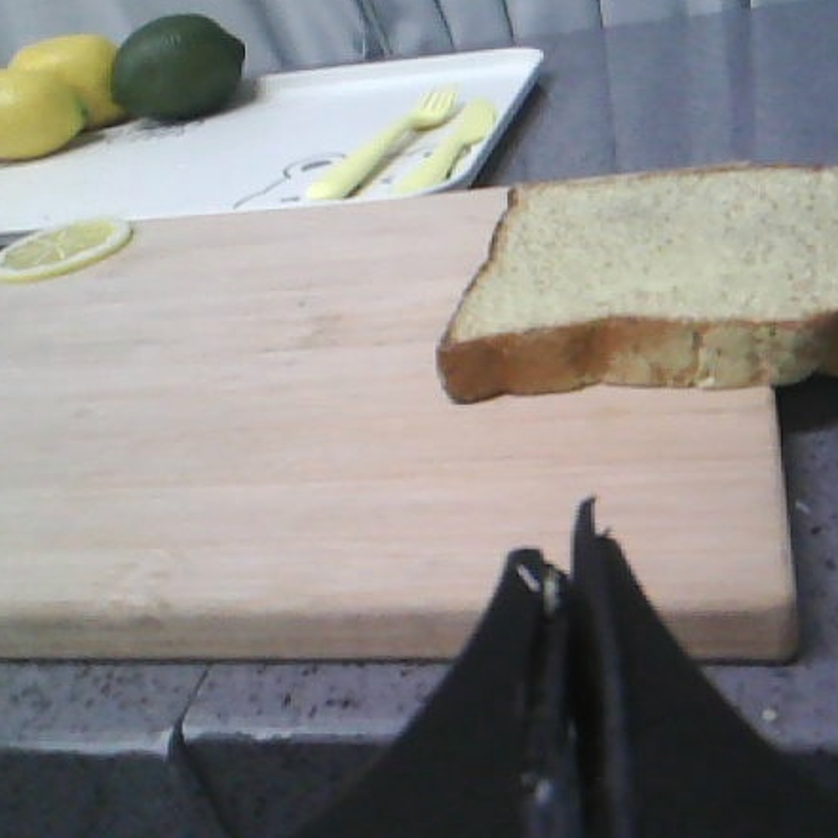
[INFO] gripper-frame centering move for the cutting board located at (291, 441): left 7.4 centimeters, then down 3.9 centimeters
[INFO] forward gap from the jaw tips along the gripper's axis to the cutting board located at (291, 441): 13.2 centimeters
